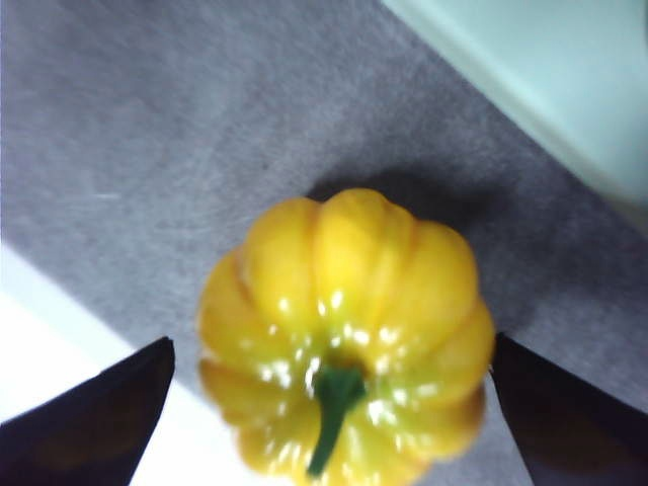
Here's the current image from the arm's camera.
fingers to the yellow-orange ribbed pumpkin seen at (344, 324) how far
2.2 cm

